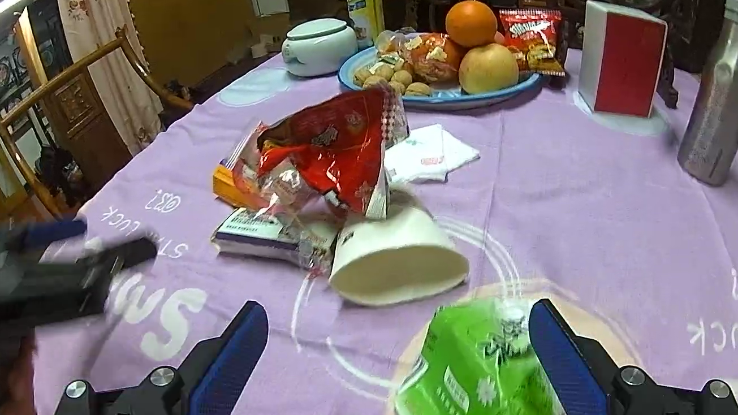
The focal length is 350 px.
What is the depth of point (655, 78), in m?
0.345
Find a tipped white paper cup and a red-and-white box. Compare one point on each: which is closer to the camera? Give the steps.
Tipped white paper cup: pixel (398, 260), depth ≈ 20.8 cm
Red-and-white box: pixel (621, 64), depth ≈ 34.6 cm
Compare the depths: 20.8 < 34.6
Closer to the camera: tipped white paper cup
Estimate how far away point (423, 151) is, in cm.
34.5
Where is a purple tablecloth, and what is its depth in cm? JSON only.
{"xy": [596, 220], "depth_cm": 25.9}
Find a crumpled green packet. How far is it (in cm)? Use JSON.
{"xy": [476, 394], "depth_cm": 12.8}
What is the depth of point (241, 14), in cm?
202.7
